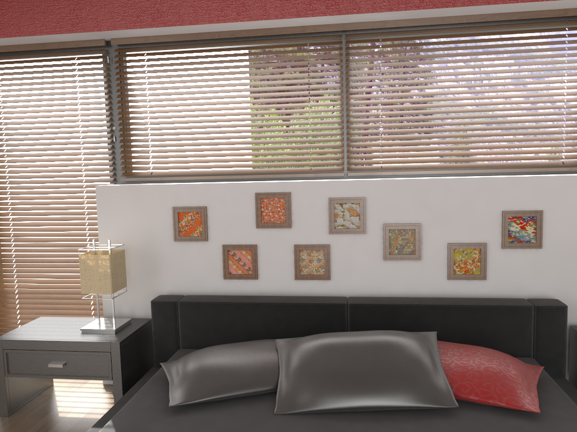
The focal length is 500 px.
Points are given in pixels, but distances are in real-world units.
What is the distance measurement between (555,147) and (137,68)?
8.31ft

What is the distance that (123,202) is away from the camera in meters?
2.91

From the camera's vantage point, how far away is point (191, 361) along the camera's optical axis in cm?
220

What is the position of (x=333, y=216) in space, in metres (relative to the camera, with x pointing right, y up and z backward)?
(0.25, 0.00, -2.74)

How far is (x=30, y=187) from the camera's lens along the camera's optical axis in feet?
10.8

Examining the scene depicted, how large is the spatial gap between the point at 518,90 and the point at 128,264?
245 cm

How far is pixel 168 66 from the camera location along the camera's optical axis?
313 cm

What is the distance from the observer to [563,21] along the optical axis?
2.76 metres

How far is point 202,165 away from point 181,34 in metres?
0.79

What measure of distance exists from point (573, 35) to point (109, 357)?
3.02m

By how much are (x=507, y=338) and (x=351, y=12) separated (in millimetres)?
1896

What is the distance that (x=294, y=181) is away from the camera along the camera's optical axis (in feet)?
9.05

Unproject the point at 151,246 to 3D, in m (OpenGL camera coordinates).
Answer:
(-0.80, -0.18, -2.91)

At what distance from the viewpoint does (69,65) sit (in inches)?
124

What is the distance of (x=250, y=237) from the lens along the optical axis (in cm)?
282

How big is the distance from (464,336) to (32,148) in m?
2.86

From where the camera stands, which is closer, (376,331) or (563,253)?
(376,331)

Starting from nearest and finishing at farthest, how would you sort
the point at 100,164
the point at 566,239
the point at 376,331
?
the point at 376,331 → the point at 566,239 → the point at 100,164

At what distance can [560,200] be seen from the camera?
258 cm

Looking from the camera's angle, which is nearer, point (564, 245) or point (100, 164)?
point (564, 245)

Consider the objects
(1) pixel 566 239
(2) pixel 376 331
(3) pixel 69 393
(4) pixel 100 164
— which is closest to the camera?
(2) pixel 376 331

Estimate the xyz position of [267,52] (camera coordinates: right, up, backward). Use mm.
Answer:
(-123, 979, -2987)
